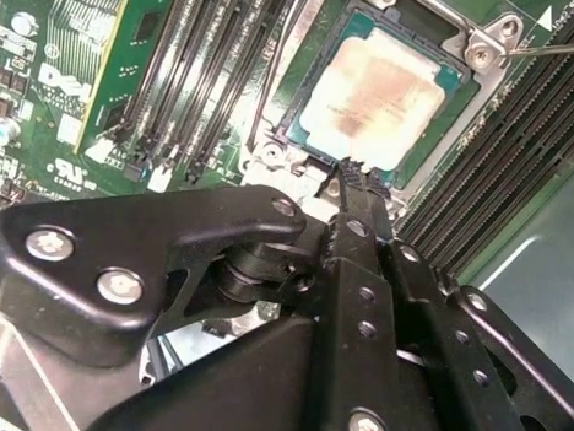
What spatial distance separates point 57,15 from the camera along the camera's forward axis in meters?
0.175

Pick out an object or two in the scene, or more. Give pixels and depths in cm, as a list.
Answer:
- chip (382,97): 17.5 cm
- socket (293,134): 18.8 cm

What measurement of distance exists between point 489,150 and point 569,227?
0.045 meters

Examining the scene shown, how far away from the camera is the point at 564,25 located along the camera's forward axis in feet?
0.540

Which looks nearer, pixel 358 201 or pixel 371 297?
pixel 371 297

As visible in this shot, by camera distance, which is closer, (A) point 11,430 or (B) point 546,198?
(B) point 546,198

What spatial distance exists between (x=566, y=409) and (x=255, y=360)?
0.065 meters

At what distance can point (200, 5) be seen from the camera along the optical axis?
16.7cm

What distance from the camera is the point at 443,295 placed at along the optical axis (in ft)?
0.382

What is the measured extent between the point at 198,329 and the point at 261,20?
0.174 metres

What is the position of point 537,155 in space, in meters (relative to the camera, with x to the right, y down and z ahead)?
(0.100, -0.024, 0.189)

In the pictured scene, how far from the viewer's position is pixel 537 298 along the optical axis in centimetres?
18.8

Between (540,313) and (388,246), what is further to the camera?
(540,313)

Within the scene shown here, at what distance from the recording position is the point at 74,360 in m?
0.068

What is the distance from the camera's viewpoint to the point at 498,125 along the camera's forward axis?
0.182m

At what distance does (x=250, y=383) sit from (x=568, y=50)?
161mm

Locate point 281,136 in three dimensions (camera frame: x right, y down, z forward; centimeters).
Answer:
(-0.2, -3.0, 19.0)

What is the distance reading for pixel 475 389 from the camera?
0.257 ft
